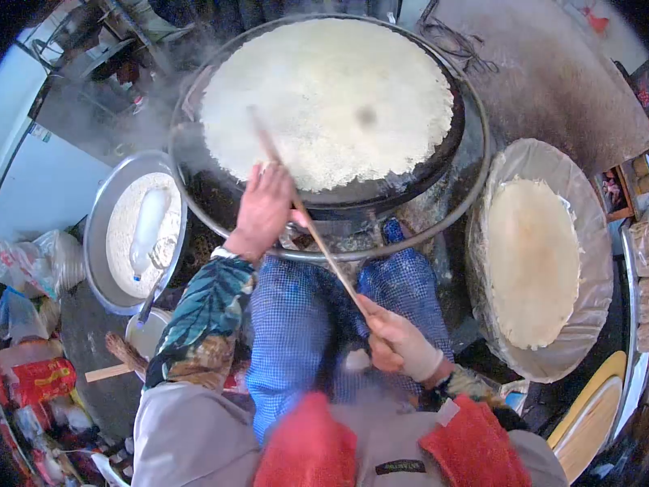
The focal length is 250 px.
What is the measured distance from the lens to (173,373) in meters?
0.209

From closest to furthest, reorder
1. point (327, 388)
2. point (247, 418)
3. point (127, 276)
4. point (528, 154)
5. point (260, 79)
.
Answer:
point (247, 418) < point (327, 388) < point (260, 79) < point (528, 154) < point (127, 276)

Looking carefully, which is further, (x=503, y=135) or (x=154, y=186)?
(x=154, y=186)

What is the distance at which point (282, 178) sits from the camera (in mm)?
398

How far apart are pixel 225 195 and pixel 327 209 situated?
0.198 metres

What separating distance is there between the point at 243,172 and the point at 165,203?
465 mm

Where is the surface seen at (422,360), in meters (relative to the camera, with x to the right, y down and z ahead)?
(0.144, 0.169, 0.316)

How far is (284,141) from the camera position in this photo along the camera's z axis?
0.449m

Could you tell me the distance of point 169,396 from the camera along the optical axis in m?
0.175

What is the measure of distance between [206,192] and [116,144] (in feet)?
2.775

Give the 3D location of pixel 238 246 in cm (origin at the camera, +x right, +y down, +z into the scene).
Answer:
(-12.0, 0.3, 33.4)

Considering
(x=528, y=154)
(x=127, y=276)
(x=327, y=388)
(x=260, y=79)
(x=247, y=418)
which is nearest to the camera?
(x=247, y=418)

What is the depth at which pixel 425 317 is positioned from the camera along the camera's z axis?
417mm

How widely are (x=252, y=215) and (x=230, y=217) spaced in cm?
10.9

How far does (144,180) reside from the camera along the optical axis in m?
0.707

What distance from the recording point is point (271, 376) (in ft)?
1.403

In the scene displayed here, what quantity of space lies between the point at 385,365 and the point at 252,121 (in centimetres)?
51.8

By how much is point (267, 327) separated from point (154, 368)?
293 mm

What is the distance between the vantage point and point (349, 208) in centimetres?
44.1

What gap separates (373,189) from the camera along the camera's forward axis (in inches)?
16.89

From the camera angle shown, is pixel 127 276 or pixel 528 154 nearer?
pixel 528 154

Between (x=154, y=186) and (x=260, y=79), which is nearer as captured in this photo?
(x=260, y=79)

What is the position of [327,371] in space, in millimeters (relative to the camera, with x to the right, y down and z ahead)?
(5, 231, 409)
